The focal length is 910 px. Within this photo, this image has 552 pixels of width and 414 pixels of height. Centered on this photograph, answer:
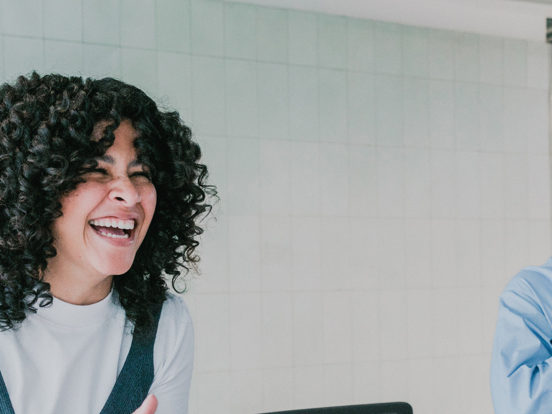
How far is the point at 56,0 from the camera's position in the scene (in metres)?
3.25

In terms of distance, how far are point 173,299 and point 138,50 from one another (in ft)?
6.09

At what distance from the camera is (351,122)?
12.3ft

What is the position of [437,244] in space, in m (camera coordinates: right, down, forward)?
(0.70, 0.16, 3.89)

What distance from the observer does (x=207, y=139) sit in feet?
11.4

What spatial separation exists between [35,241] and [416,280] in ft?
8.50

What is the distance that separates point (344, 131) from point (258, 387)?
1094 millimetres

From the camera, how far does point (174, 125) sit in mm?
1574

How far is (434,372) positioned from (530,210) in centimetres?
89

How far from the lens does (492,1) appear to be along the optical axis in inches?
157

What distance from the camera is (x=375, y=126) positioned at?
3807 millimetres

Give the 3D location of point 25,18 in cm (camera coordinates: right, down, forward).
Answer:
(-85, -64, 320)

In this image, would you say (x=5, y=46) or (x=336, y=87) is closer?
(x=5, y=46)

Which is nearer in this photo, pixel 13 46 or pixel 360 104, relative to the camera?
pixel 13 46

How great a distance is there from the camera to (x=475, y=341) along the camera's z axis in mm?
3935

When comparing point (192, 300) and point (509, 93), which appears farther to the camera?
point (509, 93)

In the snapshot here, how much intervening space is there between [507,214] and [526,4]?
3.03 ft

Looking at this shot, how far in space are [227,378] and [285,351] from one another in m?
0.26

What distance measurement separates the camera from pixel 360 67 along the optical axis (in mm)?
3796

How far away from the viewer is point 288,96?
364cm

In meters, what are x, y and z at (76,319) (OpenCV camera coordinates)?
(-0.33, 0.19, 1.52)
